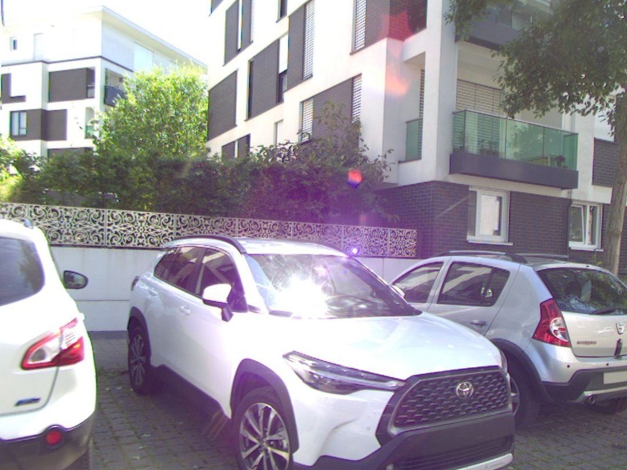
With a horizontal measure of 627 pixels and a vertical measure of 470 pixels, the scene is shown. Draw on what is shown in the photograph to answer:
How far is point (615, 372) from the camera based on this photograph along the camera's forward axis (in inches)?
200

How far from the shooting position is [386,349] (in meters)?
3.36

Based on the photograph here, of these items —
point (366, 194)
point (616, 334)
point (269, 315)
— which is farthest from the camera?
point (366, 194)

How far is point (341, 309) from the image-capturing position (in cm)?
398

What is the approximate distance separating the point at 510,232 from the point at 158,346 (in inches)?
428

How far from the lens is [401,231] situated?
1355 cm

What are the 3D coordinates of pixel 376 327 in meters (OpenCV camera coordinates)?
(0.42, 0.60, 3.77)

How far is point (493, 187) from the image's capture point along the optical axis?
13933mm

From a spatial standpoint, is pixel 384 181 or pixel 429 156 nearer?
pixel 429 156

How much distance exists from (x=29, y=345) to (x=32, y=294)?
27cm

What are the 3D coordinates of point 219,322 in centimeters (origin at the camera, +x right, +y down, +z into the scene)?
(-68, 61, 413)

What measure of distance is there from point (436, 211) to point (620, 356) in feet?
25.7

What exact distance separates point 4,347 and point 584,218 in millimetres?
15666

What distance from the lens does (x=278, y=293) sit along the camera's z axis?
4101mm

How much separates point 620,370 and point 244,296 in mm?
3517

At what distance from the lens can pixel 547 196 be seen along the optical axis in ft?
48.0

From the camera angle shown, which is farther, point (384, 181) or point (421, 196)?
point (384, 181)

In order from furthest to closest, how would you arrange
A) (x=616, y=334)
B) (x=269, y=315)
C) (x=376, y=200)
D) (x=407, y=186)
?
(x=376, y=200) > (x=407, y=186) > (x=616, y=334) > (x=269, y=315)

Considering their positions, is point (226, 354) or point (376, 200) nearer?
point (226, 354)

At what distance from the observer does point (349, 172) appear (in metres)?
12.9

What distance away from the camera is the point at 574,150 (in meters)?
15.1

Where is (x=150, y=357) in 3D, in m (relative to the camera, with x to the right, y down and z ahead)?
(-1.52, 1.10, 5.33)

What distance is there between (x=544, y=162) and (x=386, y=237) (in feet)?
13.6
